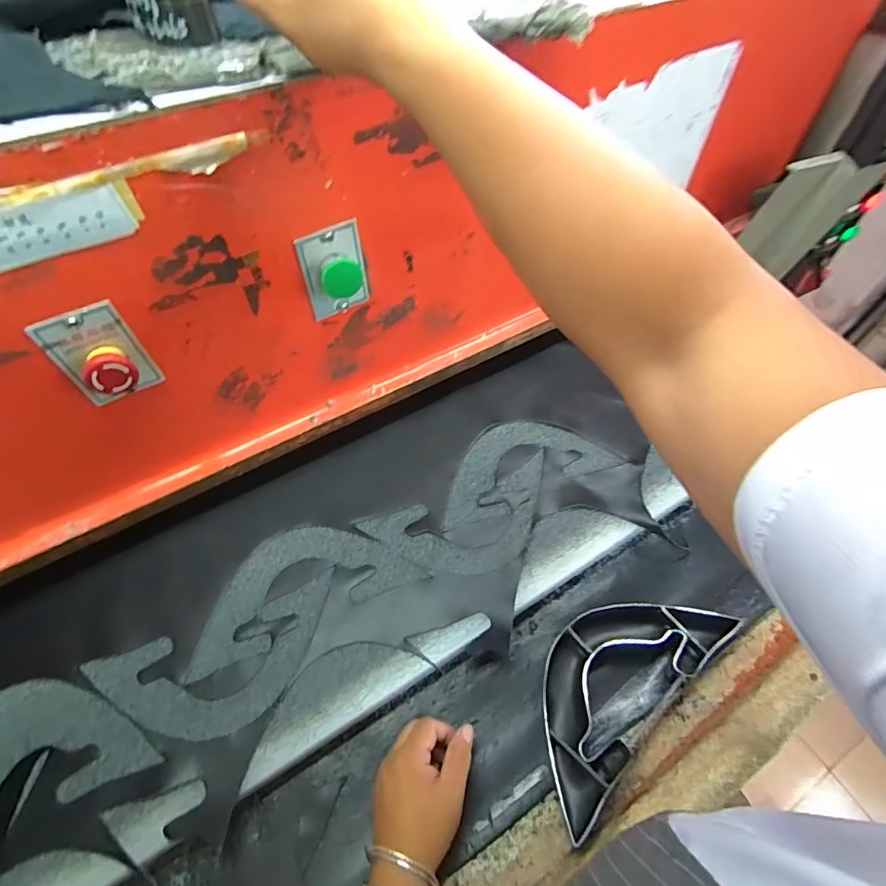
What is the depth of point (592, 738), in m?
0.46
